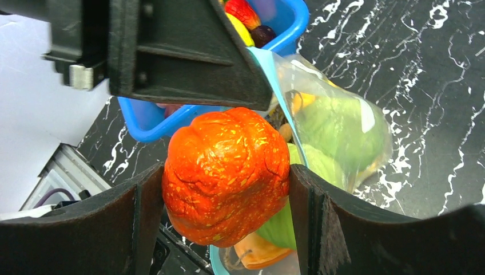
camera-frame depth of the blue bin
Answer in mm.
Around 377 millimetres.
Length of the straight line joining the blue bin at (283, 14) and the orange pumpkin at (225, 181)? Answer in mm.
346 millimetres or so.
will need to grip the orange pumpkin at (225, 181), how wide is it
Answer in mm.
Around 65 millimetres, I'd say.
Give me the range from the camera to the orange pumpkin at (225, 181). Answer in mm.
Maybe 112 millimetres.
